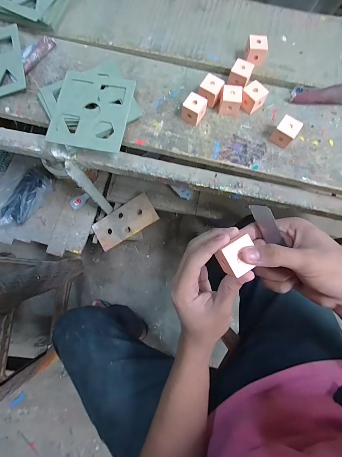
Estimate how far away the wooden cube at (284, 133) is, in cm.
37.2
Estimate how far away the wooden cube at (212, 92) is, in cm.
38.9
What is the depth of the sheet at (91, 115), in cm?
38.2
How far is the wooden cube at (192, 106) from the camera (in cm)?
38.2
